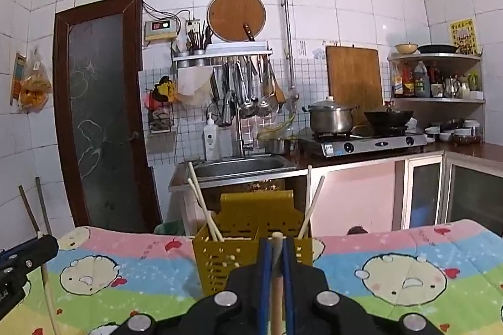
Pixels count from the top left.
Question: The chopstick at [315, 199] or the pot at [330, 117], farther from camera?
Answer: The pot

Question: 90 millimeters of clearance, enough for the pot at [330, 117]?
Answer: No

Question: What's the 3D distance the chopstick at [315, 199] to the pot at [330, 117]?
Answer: 1127 millimeters

